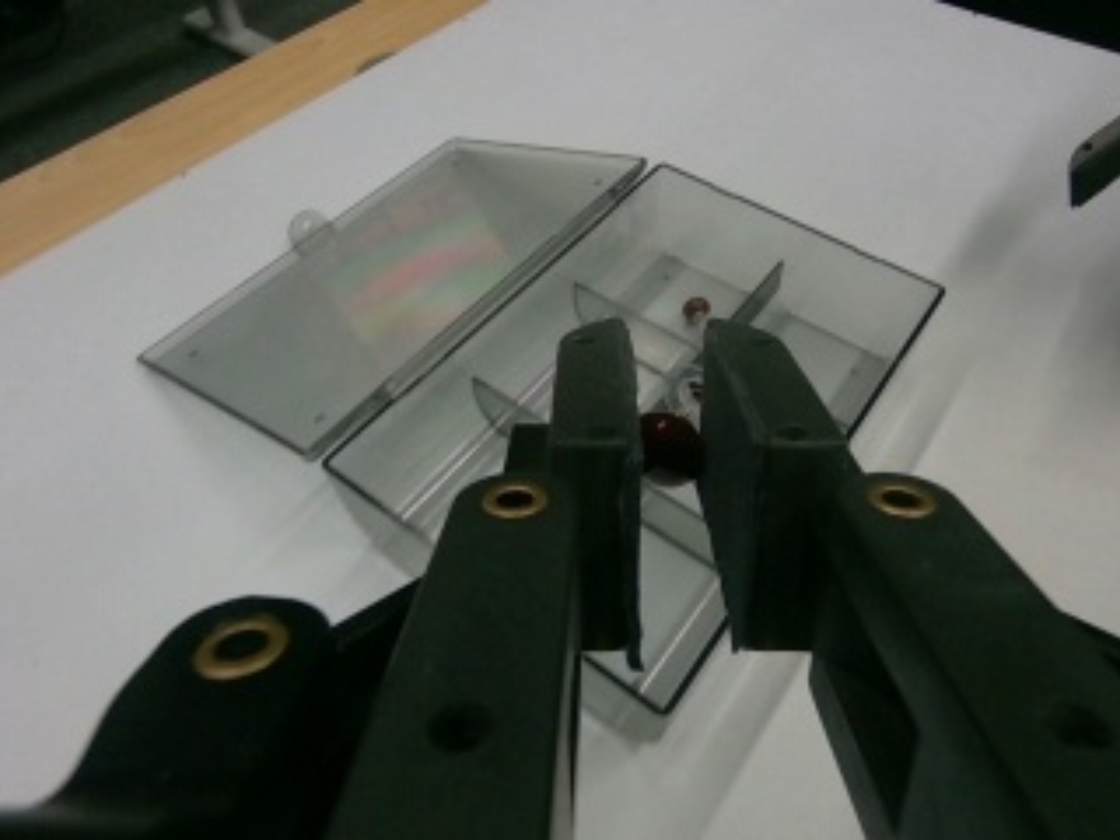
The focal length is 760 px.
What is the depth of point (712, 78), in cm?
43.1
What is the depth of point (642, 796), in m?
0.215
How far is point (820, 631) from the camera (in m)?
0.086
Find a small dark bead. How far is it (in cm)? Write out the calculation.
Position in the image: (670, 435)
Endpoints: (672, 414), (672, 484)
Apparent size = 484 − 414 = 70 px
True size ≈ 1.0 cm
Distance = focal length × true size ÷ apparent size = 760 × 1.0 ÷ 70 = 10.9 cm
